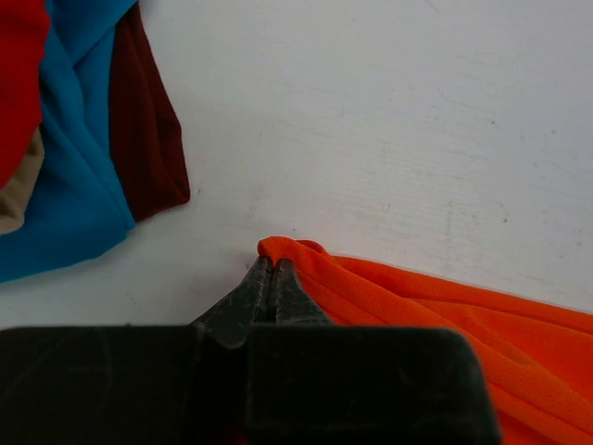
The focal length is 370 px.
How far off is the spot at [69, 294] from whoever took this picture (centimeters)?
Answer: around 18.2 cm
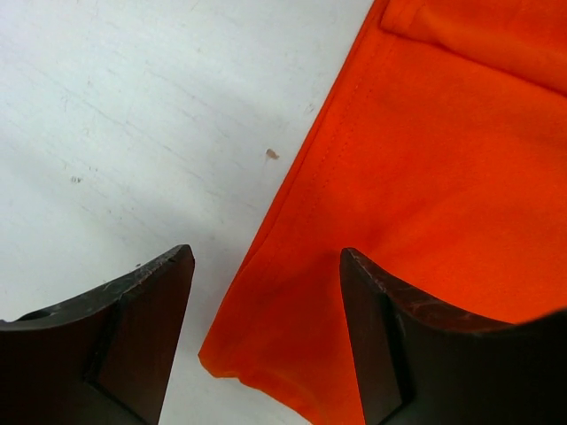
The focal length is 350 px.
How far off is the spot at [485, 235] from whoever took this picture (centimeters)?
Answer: around 15.2 cm
